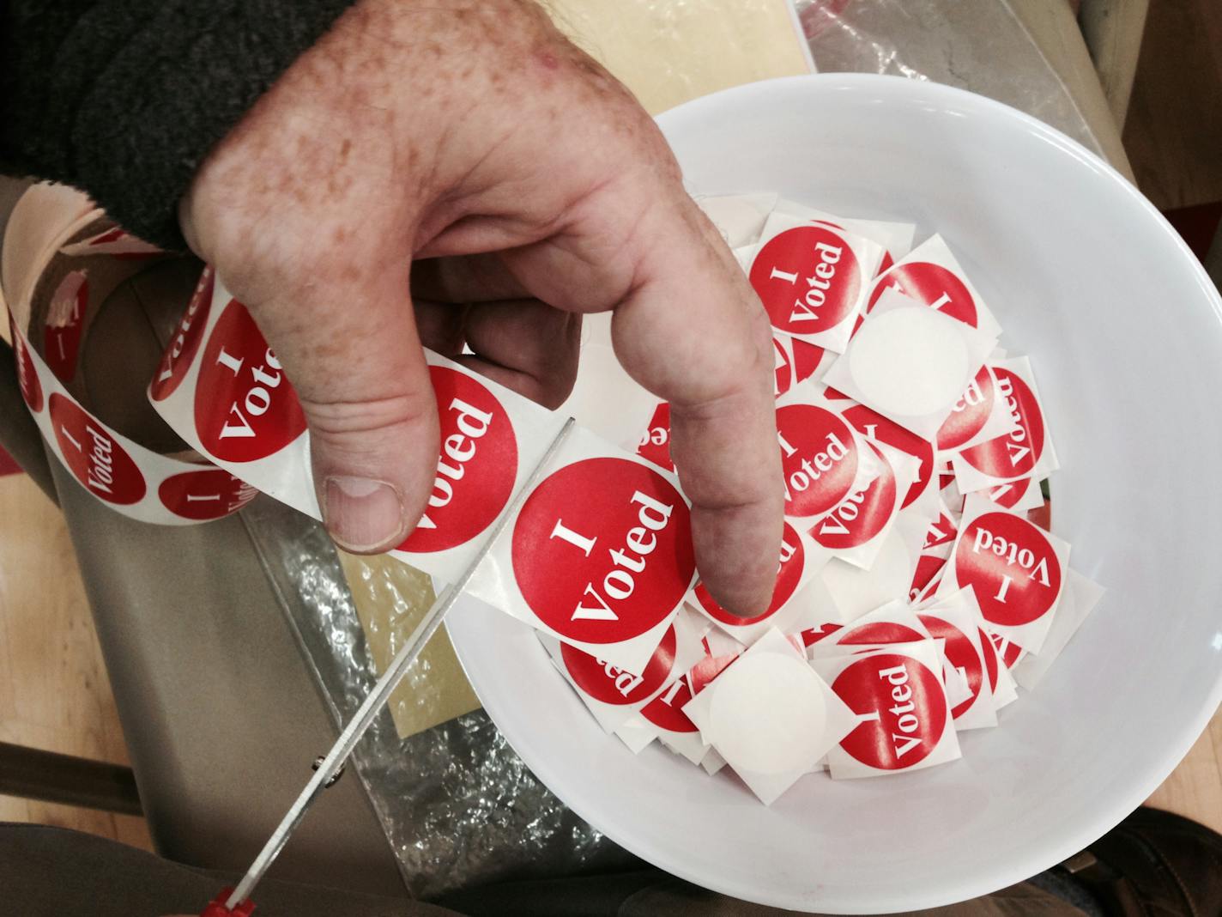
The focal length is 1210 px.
**I want to know how far pixel (x=871, y=760) is from the white paper @ (x=910, y=363).**
Straight line: 9.9 centimeters.

**I want to know how far pixel (x=8, y=247) is from the i voted sticker @ (x=602, y=549).**
Straight line: 18.5 centimeters.

**I want to know how far pixel (x=1124, y=203) is from pixel (x=318, y=644).**
Straight line: 23.3 centimeters.

**How far away does the white paper @ (x=910, y=363) sit from the point where this was shot?**
Approximately 30.7 centimeters.

